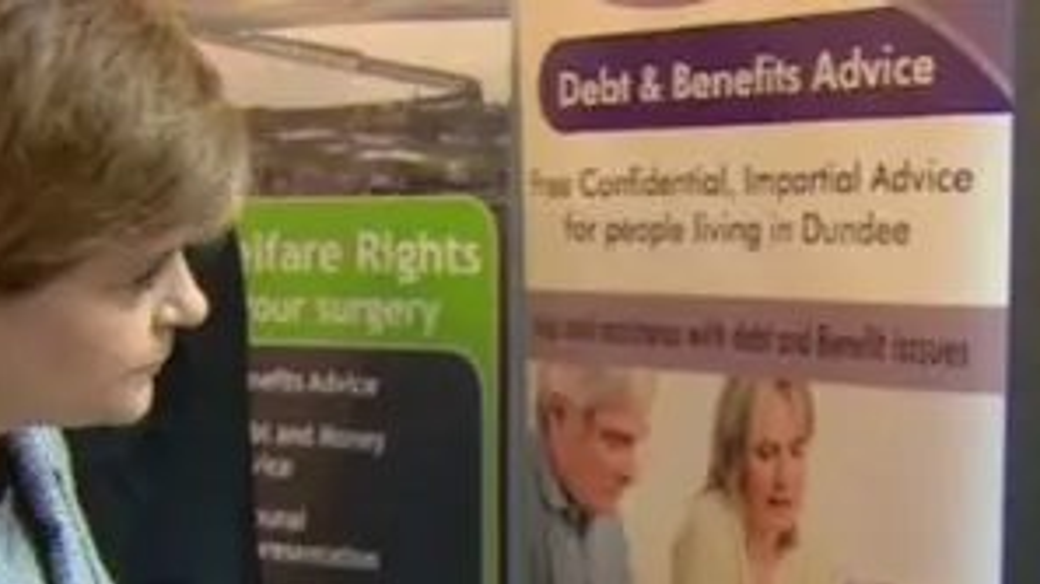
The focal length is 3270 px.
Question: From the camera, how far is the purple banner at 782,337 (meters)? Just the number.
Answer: 4.71

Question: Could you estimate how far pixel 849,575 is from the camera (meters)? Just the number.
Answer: 4.68

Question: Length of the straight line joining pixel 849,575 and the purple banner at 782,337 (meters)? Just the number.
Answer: 0.36

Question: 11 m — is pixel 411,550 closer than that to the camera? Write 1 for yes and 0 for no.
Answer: 1

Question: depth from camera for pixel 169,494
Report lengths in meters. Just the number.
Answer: 4.71

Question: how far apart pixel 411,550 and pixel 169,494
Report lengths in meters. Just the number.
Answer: 0.66

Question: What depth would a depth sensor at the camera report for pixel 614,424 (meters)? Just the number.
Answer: 4.99

